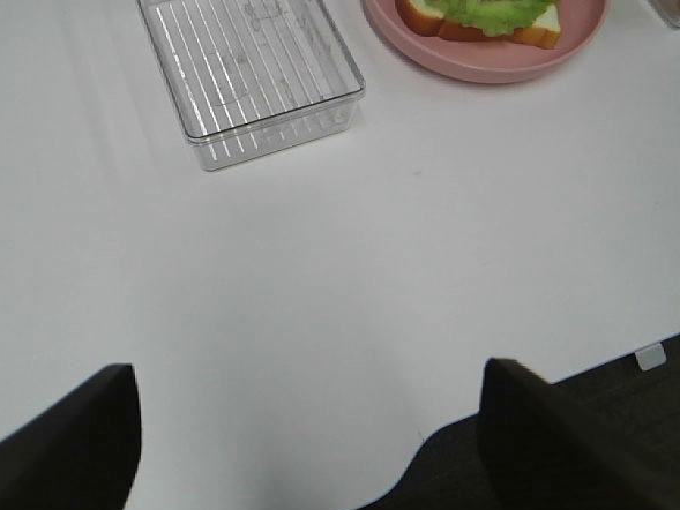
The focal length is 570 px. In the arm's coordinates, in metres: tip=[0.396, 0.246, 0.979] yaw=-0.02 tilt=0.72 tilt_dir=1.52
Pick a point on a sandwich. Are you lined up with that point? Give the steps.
Sandwich: at (524, 22)
Where the gripper would land if lowered vertically: (286, 441)
Offset right in the image: about 0.186 m
Offset up in the image: about 0.322 m
Image right, in the arm's axes = (cos(yaw), sin(yaw)) = (cos(-0.02), sin(-0.02)) = (1.000, -0.020)
Image up, in the arm's axes = (-sin(yaw), cos(yaw)) = (0.020, 1.000)
Move = offset right * image right + offset up * image up = 0.186 * (1.000, -0.020) + 0.322 * (0.020, 1.000) = (0.192, 0.318) m
Goal = tip + move = (0.396, 0.246) + (0.192, 0.318) = (0.588, 0.564) m
Length of the move = sqrt(0.192^2 + 0.318^2) = 0.371 m
Lined up (within 0.02 m)? 0.371 >= 0.02, so no
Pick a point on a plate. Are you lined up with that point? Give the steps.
Plate: at (476, 62)
Where the gripper would land if lowered vertically: (286, 441)
Offset right in the image: about 0.150 m
Offset up in the image: about 0.297 m
Image right, in the arm's axes = (cos(yaw), sin(yaw)) = (cos(-0.02), sin(-0.02)) = (1.000, -0.020)
Image up, in the arm's axes = (-sin(yaw), cos(yaw)) = (0.020, 1.000)
Move = offset right * image right + offset up * image up = 0.150 * (1.000, -0.020) + 0.297 * (0.020, 1.000) = (0.156, 0.294) m
Goal = tip + move = (0.396, 0.246) + (0.156, 0.294) = (0.552, 0.540) m
Length of the move = sqrt(0.156^2 + 0.294^2) = 0.333 m
Lined up (within 0.02 m)? 0.333 >= 0.02, so no
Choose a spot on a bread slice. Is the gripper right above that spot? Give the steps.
Bread slice: at (424, 20)
Where the gripper would land if lowered vertically: (286, 441)
Offset right in the image: about 0.106 m
Offset up in the image: about 0.328 m
Image right, in the arm's axes = (cos(yaw), sin(yaw)) = (cos(-0.02), sin(-0.02)) = (1.000, -0.020)
Image up, in the arm's axes = (-sin(yaw), cos(yaw)) = (0.020, 1.000)
Move = offset right * image right + offset up * image up = 0.106 * (1.000, -0.020) + 0.328 * (0.020, 1.000) = (0.113, 0.326) m
Goal = tip + move = (0.396, 0.246) + (0.113, 0.326) = (0.509, 0.572) m
Length of the move = sqrt(0.113^2 + 0.326^2) = 0.345 m
Lined up (within 0.02 m)? 0.345 >= 0.02, so no
